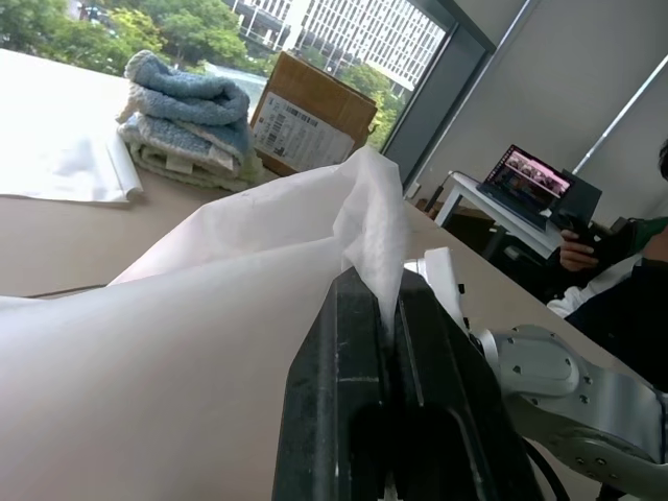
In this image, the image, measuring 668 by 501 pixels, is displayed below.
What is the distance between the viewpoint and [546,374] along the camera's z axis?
0.227 m

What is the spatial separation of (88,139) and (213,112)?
0.116 m

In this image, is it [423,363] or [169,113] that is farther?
[169,113]

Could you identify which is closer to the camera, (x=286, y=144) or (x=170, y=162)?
(x=170, y=162)

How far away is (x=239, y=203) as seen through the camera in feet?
0.452

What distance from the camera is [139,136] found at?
38.3cm

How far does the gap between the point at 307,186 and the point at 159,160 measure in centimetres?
32.3

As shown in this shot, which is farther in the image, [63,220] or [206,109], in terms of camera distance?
[206,109]

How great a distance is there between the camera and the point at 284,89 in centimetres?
52.4

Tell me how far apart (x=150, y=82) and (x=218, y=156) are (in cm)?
9.1

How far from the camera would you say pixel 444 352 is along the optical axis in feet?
0.208

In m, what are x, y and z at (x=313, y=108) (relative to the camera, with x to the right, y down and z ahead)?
(-0.026, -0.183, 0.527)

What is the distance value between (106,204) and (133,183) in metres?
0.035

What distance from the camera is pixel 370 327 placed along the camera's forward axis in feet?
0.218

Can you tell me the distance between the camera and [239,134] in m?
0.434

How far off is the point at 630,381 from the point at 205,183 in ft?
1.254

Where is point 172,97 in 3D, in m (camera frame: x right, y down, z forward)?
(-0.156, -0.149, 0.397)

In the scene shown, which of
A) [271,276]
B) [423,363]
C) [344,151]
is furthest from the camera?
[344,151]

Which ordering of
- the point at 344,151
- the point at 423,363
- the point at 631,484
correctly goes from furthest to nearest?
the point at 344,151
the point at 631,484
the point at 423,363

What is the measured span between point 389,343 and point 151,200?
1.124ft

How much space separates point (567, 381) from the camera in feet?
0.739

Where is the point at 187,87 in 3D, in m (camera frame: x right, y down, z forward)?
(-0.142, -0.159, 0.396)

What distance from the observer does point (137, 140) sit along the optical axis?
0.385 m
